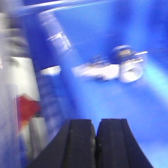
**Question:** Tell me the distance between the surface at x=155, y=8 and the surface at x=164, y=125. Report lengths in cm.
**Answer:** approximately 29.4 centimetres

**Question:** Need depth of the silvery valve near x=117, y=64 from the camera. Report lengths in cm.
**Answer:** approximately 53.7 centimetres

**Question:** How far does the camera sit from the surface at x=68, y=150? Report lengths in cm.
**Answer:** approximately 9.3 centimetres

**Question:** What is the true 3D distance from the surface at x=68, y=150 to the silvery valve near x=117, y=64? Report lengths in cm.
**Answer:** approximately 45.7 centimetres

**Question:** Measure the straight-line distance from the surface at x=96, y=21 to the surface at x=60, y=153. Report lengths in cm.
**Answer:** approximately 48.4 centimetres

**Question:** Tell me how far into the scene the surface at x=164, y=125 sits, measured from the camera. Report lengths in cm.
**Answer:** approximately 43.4 centimetres

